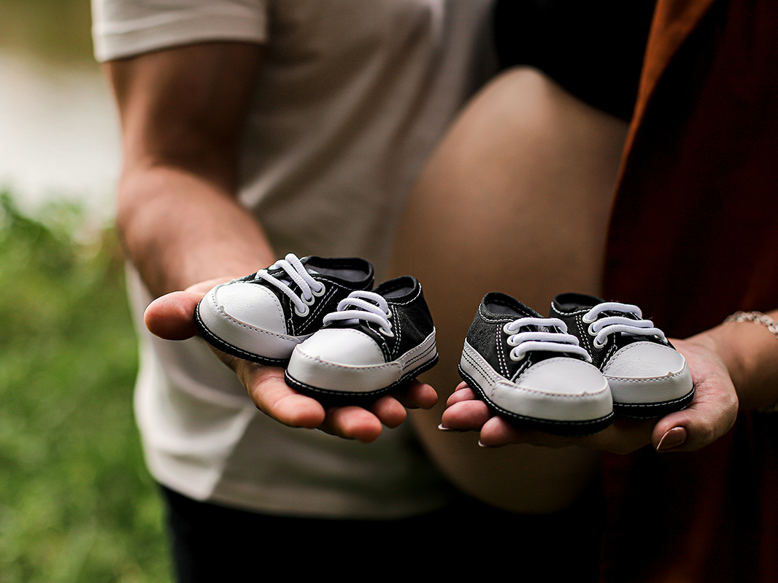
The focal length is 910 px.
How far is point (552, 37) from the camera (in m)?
0.631
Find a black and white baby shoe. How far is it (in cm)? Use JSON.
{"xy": [278, 306], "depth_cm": 50.1}
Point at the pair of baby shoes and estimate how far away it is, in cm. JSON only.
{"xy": [323, 325], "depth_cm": 51.0}
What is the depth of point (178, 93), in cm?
61.6
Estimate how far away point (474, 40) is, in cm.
72.1
